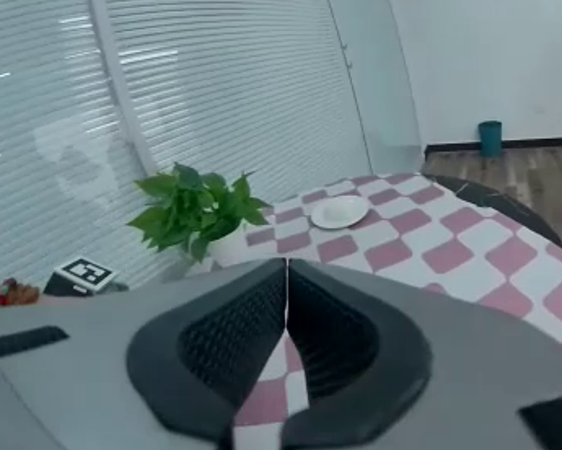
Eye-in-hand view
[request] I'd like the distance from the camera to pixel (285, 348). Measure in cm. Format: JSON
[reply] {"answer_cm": 40.0}
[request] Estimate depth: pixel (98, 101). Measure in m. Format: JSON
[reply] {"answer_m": 0.452}
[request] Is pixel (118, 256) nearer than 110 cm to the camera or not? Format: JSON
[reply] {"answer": true}
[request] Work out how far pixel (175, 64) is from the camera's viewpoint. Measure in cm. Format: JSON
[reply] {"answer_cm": 54.4}
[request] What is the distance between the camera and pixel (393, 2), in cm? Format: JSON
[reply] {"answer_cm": 134.4}
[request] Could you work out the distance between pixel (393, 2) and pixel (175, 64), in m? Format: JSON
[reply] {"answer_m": 2.002}
